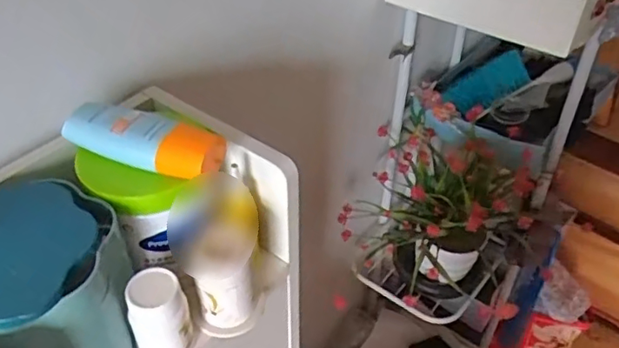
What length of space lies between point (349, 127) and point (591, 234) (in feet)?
2.92

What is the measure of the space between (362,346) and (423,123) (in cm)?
46.1

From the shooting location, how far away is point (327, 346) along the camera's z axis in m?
1.14

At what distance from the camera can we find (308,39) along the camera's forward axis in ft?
2.70

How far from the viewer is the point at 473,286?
0.90 metres

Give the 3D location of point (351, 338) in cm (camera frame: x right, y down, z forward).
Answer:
(8.3, 32.4, 112.6)

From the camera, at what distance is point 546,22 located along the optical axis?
601 mm

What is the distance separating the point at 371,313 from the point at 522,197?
1.356 feet

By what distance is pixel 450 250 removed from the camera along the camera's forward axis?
82.9 centimetres

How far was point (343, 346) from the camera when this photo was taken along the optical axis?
3.722ft

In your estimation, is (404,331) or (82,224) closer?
(82,224)

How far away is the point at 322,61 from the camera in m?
0.84

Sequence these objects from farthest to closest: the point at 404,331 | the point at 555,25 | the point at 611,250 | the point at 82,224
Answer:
the point at 611,250 > the point at 404,331 > the point at 555,25 > the point at 82,224

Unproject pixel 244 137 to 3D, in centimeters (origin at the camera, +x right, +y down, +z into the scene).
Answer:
(-4.6, -2.5, 40.3)

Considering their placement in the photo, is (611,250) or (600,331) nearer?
(611,250)

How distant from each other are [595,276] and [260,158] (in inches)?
53.94

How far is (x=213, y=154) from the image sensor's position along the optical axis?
0.38 metres

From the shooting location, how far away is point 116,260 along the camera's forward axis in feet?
1.17

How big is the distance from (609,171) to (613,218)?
0.364 feet

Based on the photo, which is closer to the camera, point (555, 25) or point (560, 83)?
point (555, 25)

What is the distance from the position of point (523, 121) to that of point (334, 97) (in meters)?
0.28

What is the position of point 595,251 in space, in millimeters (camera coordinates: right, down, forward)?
(730, 199, 1464)

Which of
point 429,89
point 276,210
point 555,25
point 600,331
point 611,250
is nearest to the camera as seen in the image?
point 276,210
